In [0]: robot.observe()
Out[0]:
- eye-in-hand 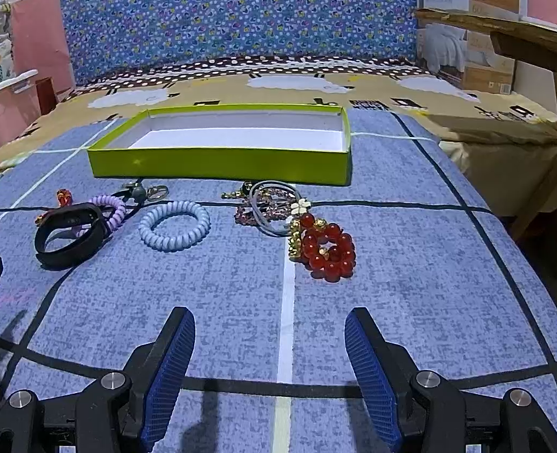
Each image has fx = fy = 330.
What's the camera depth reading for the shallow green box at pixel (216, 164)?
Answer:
30.1cm
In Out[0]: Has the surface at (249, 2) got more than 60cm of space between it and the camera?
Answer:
Yes
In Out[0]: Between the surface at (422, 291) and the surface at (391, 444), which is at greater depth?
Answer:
The surface at (422, 291)
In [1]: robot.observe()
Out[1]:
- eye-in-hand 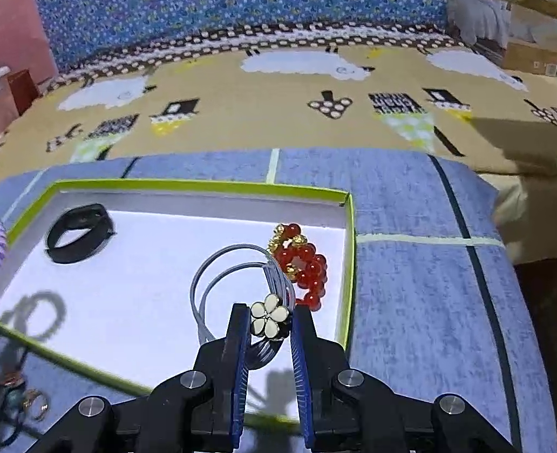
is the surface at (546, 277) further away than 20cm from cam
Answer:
Yes
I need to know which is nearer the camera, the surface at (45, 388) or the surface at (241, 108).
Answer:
The surface at (45, 388)
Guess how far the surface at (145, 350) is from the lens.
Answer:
17.6cm
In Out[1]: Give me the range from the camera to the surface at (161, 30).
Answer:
107.6cm
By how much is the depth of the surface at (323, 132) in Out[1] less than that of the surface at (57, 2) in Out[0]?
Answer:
57.0cm
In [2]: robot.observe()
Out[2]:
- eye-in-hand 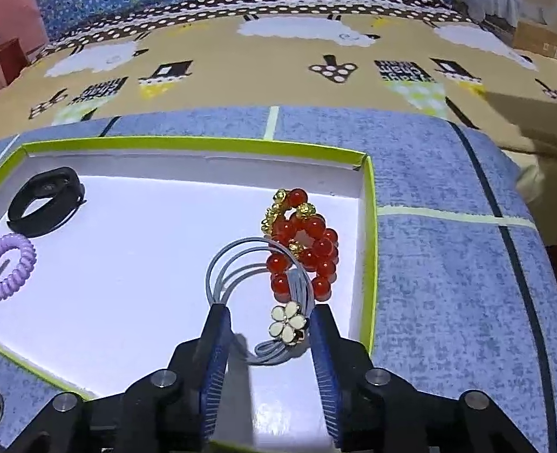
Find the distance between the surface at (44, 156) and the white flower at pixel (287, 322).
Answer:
23.8cm
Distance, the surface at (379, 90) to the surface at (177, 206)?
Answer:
37.3cm
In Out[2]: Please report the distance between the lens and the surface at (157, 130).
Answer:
25.4cm
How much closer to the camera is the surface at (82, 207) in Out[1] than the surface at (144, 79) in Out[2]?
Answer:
27.0cm
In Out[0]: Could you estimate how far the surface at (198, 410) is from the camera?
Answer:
12.9cm
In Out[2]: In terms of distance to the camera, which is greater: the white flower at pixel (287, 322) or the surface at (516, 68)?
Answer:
The surface at (516, 68)
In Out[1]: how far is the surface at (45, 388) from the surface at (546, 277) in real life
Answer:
76.4cm
